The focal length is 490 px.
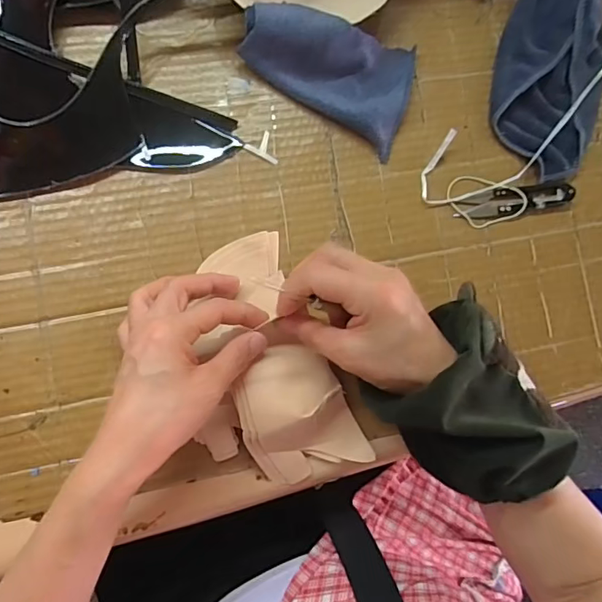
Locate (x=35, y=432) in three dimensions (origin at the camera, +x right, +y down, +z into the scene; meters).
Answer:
(-0.189, 0.093, 0.344)

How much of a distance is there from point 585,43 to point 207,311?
15.44 inches

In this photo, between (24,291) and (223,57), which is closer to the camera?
(24,291)

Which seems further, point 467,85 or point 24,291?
point 467,85

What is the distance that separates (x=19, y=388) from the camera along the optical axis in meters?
0.346

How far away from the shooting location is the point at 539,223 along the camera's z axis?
0.422 meters

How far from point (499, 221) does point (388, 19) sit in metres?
0.196

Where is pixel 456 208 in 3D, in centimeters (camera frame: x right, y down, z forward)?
(13.0, -7.7, 41.3)

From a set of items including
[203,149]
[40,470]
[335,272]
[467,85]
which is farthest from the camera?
[467,85]

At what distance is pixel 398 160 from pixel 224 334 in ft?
0.673

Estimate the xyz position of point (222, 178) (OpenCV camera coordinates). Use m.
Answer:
(-0.062, -0.097, 0.386)

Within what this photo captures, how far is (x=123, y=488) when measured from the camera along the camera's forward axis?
0.269 meters

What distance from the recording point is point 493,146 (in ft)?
1.396

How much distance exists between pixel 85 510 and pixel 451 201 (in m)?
0.347

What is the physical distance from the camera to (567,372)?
16.27 inches

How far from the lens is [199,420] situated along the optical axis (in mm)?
294

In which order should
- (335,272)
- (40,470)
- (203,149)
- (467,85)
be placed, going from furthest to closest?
(467,85) → (203,149) → (40,470) → (335,272)

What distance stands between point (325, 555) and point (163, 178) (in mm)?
322

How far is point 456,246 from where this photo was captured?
0.411m

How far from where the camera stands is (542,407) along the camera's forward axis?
13.35 inches

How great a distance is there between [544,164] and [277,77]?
23.7 cm

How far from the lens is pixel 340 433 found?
1.214 ft

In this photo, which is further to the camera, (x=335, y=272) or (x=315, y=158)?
(x=315, y=158)
